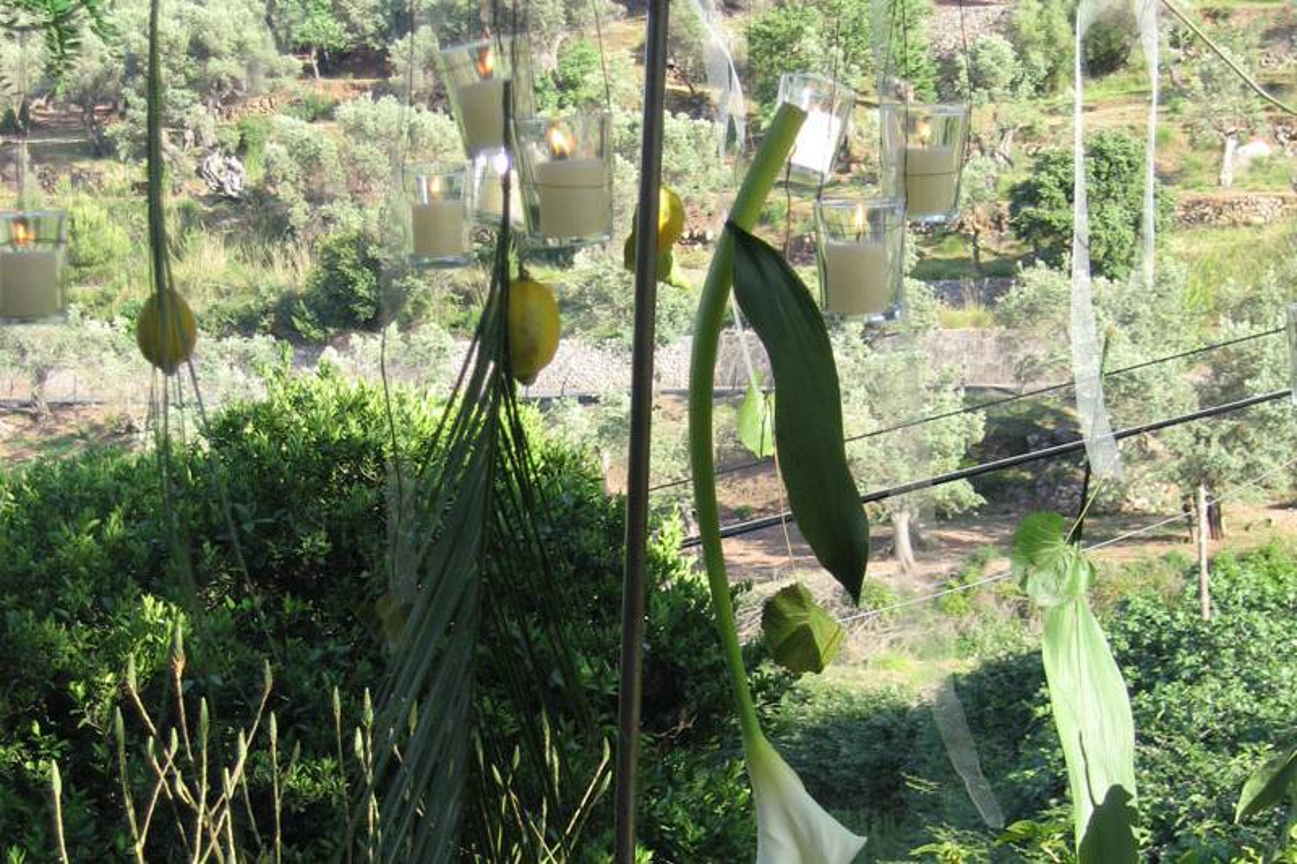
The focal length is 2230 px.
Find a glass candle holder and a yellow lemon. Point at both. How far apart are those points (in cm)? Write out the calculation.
Glass candle holder: at (566, 179), depth ≈ 151.5 cm
Yellow lemon: at (532, 328), depth ≈ 128.1 cm
Gap in the image plane ≈ 11.2 cm
Depth gap = 151.5 - 128.1 = 23.4 cm
Distance = √(gap in the image plane² + depth gap²) = √(11.2² + 23.4²) = 25.9 cm
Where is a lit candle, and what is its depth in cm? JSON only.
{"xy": [573, 192], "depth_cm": 151.3}
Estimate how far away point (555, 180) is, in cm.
150.8
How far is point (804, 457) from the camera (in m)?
1.11
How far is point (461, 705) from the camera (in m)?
1.20
